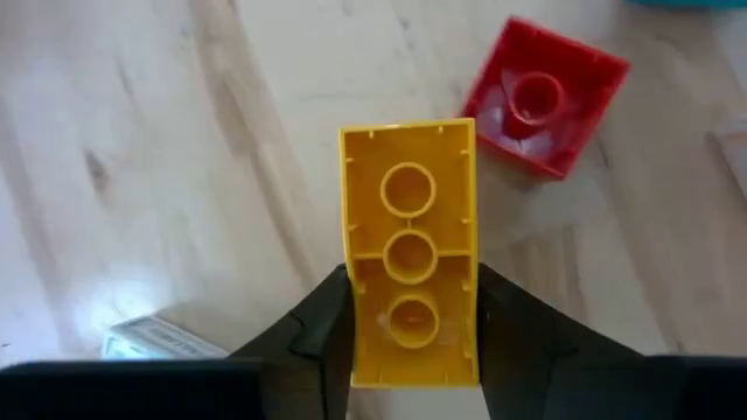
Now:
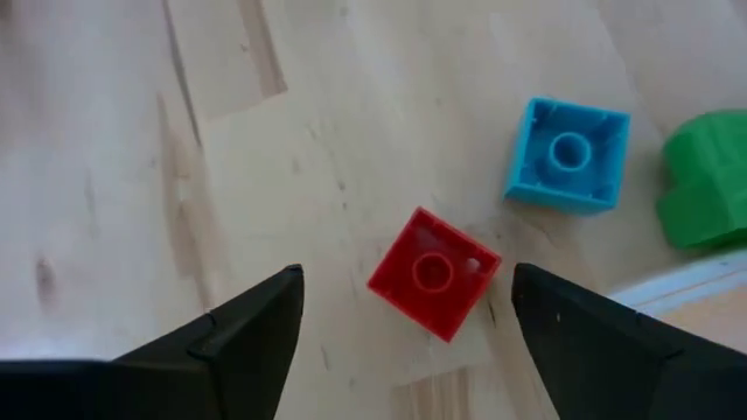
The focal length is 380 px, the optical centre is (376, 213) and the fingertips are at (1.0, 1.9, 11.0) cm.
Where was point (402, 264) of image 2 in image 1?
[496, 92]
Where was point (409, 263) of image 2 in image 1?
[502, 92]
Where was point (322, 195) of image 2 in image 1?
[382, 37]
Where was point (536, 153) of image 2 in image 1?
out of view
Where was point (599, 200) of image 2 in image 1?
out of view
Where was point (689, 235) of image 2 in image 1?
out of view
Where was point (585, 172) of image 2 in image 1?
out of view
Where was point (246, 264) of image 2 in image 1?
[305, 130]
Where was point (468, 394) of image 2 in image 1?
[577, 254]
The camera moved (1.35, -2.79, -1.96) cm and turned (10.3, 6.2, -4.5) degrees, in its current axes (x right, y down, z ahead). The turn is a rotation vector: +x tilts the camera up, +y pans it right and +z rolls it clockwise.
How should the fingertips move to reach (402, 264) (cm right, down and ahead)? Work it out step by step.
Same point in image 1: (496, 92)
Lens distortion: small
With the camera's turn undone = (496, 92) rotated by (-10.3, -6.2, 4.5) degrees = (454, 174)
Parallax in y = 174 − 264 = -90 px
Pixels from centre = 174 − 213 = -39 px
Depth = (focal length × move down − pixels from centre × move ahead) / parallax = (380 × (-2.79) − (-39) × (-1.96)) / (-90) = (-1060.2 − 76.44) / (-90) = -1136.64 / (-90) = 12.6 cm
Right of the camera = (x − centre x) × depth / focal length = (402 − 376) × 12.6 / 380 = 0.9 cm
Down from the camera = (y − centre y) × depth / focal length = (264 − 213) × 12.6 / 380 = 1.7 cm
From the fingertips = (right, down, depth) − fingertips = (0.9, 1.7, 12.6) − (1.0, 1.9, 11.0) = (-0.1, -0.2, 1.6) cm
Between the fingers? no
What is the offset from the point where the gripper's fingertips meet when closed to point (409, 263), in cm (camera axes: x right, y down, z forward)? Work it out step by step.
Same point in image 1: (502, 92)
Lens distortion: small
With the camera's turn undone = (502, 92) rotated by (-10.3, -6.2, 4.5) degrees = (460, 174)
Parallax in y = 174 − 263 = -89 px
Pixels from centre = 174 − 213 = -39 px
Depth = (focal length × move down − pixels from centre × move ahead) / parallax = (380 × (-2.79) − (-39) × (-1.96)) / (-89) = (-1060.2 − 76.44) / (-89) = -1136.64 / (-89) = 12.8 cm
Right of the camera = (x − centre x) × depth / focal length = (409 − 376) × 12.8 / 380 = 1.1 cm
Down from the camera = (y − centre y) × depth / focal length = (263 − 213) × 12.8 / 380 = 1.7 cm
From the fingertips = (right, down, depth) − fingertips = (1.1, 1.7, 12.8) − (1.0, 1.9, 11.0) = (0.1, -0.2, 1.8) cm
Between the fingers? no
